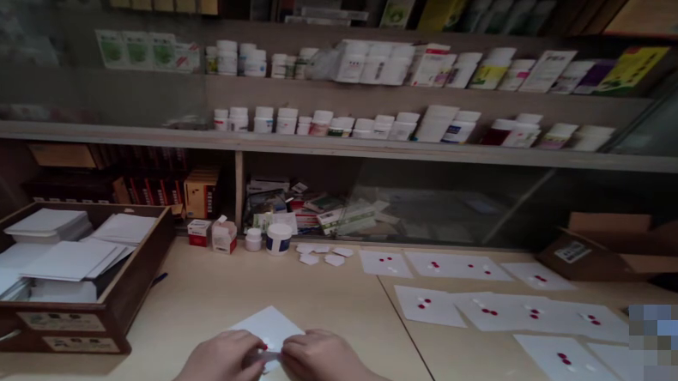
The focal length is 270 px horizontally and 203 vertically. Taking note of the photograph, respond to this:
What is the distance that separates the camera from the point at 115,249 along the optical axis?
0.381 meters

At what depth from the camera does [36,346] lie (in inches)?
9.06

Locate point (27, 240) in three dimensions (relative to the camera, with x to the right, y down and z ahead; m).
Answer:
(-0.568, 0.113, 0.355)

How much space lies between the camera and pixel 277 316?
0.409 meters

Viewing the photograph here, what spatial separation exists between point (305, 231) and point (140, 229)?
1.258 ft

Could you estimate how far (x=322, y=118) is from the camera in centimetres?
54.2

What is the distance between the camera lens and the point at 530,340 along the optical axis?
0.512m

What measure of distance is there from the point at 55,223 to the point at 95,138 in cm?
23.5

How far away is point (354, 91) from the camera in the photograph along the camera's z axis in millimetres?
555

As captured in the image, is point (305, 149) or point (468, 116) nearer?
point (305, 149)

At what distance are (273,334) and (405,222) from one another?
0.546m

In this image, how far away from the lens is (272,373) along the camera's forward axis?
31.8 centimetres

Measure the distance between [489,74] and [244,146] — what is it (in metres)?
0.474

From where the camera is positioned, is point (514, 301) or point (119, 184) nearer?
point (119, 184)

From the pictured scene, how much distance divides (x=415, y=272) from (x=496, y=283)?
0.165 m

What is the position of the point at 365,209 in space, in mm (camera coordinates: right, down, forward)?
(56, 63, 681)

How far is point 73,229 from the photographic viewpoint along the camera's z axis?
0.429 meters

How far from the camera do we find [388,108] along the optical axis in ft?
1.901

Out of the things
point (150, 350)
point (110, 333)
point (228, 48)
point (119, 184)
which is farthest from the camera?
point (119, 184)

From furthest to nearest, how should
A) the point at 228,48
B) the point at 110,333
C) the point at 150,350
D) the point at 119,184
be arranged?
the point at 119,184 > the point at 228,48 > the point at 150,350 > the point at 110,333

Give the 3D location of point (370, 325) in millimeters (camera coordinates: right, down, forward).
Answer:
(54, 298, 446)

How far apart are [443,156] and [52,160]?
0.835 m

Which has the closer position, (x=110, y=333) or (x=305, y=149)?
(x=110, y=333)
